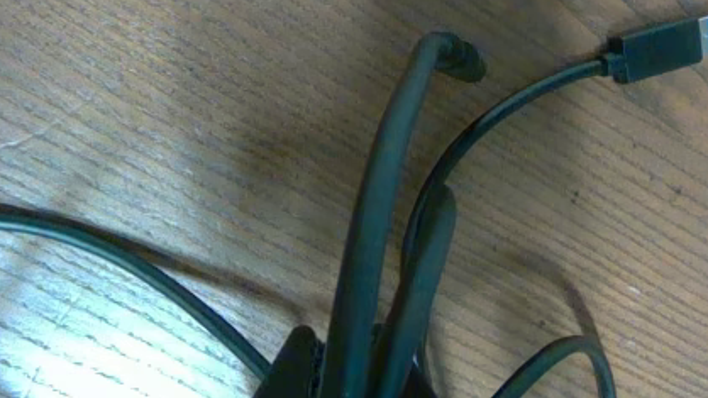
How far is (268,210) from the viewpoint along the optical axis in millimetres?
151

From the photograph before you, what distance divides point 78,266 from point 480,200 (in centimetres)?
11.3

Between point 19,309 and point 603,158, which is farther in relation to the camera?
point 603,158

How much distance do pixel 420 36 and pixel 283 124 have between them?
0.047 metres

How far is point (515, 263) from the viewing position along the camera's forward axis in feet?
0.559

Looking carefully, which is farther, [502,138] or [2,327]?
[502,138]

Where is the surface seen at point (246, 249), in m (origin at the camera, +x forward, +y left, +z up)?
(0.151, 0.030, -0.014)

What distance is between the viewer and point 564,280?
0.574ft

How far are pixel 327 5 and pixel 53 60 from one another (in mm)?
73

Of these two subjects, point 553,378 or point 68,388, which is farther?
point 553,378

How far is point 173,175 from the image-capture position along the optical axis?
0.474 feet

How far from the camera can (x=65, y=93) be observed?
0.447 ft

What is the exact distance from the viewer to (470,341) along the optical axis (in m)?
0.170

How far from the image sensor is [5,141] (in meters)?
0.134

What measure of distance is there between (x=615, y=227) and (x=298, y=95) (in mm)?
109

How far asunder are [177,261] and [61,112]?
0.158 ft

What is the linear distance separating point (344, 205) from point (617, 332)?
0.100 meters

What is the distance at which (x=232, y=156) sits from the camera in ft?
0.484

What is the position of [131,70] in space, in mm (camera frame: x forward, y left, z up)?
(139, 58, 33)

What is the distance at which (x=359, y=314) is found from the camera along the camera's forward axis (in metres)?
0.083

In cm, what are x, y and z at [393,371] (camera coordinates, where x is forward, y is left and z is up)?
(7.7, -0.5, -2.4)
